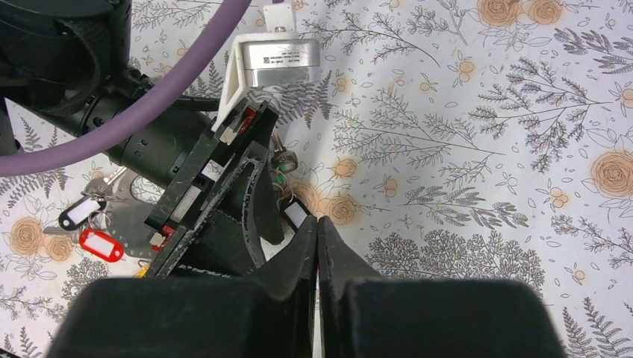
Next, the distance between the spot at pixel (278,259) and the spot at pixel (619,277). I need it in cm. Format: JSON
Answer:
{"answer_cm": 32.1}
For the log: distance between the spot at pixel (520,51) and the spot at pixel (202,83), in cm? Format: JSON
Answer:
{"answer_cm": 30.8}
does the camera sit more than 4.1 centimetres from the spot at pixel (278,259)
Format: JSON
Answer:
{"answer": true}
Tell me the distance between the spot at pixel (432,210) and the spot at pixel (192,34). I need it in cm. Format: JSON
Answer:
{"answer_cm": 29.9}
Which is closer to where the photo was taken from, the spot at pixel (524,144) or the spot at pixel (192,34)? Format: JSON
Answer:
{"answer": "spot at pixel (524,144)"}
For this image, determine the depth of the spot at pixel (520,51). I need it in cm. Format: JSON
Answer:
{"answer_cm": 29.5}
